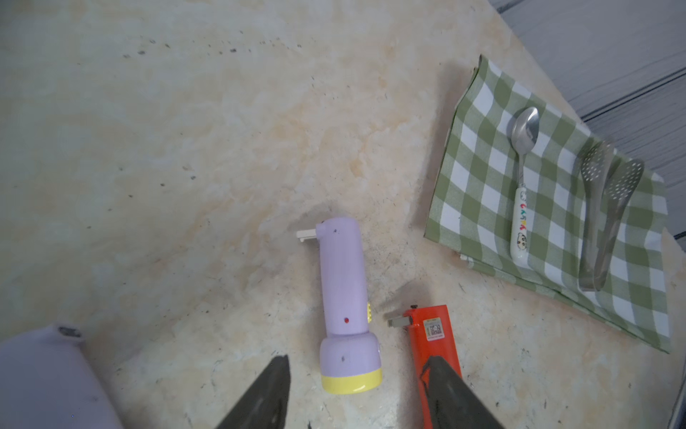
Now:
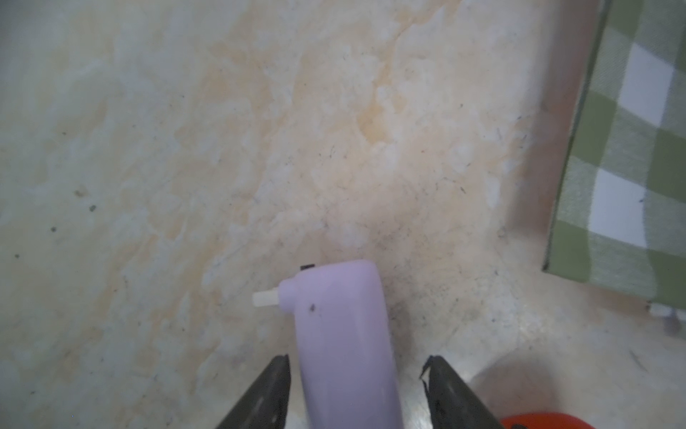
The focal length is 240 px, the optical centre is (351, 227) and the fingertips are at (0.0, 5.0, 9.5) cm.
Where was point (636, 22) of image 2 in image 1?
[455, 153]
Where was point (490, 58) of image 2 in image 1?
[407, 153]
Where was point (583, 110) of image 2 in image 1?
[438, 179]
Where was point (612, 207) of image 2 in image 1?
[448, 217]
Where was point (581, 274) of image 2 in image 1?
[436, 239]
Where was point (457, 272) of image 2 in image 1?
[390, 240]
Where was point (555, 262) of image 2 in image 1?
[427, 233]
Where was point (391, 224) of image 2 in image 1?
[362, 214]
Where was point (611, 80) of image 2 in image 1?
[447, 171]
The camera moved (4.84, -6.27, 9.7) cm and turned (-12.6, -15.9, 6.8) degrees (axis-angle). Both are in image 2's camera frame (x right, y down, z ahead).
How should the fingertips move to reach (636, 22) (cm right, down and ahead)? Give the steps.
In image 1: (455, 153)
Lens distortion: small
Corrected for the turn = (455, 153) rotated by (12.6, 15.9, -6.8) degrees = (551, 46)
Disparity in x = 551 - 636 = -85 px
Pixels from centre = 551 - 351 = 200 px
Depth = (focal length * move right - pixels from centre * move ahead) / disparity = (240 * 4.84 - 200 * 9.7) / (-85) = (1161.6 - 1940) / (-85) = -778.4 / (-85) = 9.2 cm
Right of the camera ~ 10.9 cm
Down from the camera ~ -7.4 cm
From the fingertips = (right, down, depth) - fingertips = (10.9, -7.4, 9.2) - (0.0, 5.0, 9.5) = (10.9, -12.4, -0.3) cm
Between the fingers? no
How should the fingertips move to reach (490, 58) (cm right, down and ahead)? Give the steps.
In image 1: (407, 153)
Lens distortion: small, but non-square pixels can throw off triangulation
Depth ~ 11.0 cm
Right of the camera ~ 6.4 cm
Down from the camera ~ -7.3 cm
From the fingertips = (right, down, depth) - fingertips = (6.4, -7.3, 11.0) - (0.0, 5.0, 9.5) = (6.4, -12.3, 1.5) cm
Between the fingers? no
